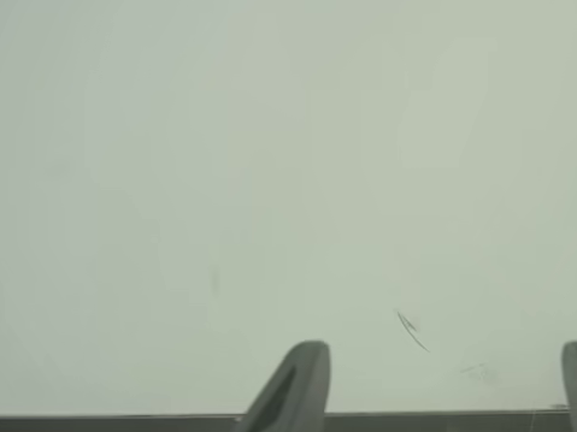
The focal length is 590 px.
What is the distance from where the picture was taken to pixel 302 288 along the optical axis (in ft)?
1.993

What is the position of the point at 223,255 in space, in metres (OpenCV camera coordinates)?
(-0.060, 0.039, 0.605)

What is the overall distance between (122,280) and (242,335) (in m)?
0.127

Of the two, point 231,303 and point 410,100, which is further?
point 231,303

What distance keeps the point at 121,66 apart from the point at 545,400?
541mm

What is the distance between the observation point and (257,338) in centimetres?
64.6

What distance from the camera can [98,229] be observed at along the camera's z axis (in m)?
0.614

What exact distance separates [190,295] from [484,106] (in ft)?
1.129

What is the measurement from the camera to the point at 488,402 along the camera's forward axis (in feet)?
2.093

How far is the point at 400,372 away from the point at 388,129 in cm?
27.9

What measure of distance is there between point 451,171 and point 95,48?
304 millimetres

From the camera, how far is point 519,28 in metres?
0.457

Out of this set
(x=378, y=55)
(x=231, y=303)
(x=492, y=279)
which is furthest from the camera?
(x=231, y=303)

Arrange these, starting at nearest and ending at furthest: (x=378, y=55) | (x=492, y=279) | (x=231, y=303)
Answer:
(x=378, y=55)
(x=492, y=279)
(x=231, y=303)

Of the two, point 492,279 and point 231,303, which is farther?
point 231,303

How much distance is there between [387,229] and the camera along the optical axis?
1.838 feet

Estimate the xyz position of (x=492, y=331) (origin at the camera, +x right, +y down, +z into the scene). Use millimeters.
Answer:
(211, 122, 593)

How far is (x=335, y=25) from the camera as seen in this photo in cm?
48.7

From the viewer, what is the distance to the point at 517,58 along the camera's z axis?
0.468 meters

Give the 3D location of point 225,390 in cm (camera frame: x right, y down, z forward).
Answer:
(-7.0, 19.6, 68.7)

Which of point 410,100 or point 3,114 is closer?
point 410,100

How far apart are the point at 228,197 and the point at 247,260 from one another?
0.068 metres

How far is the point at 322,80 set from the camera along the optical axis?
509 mm
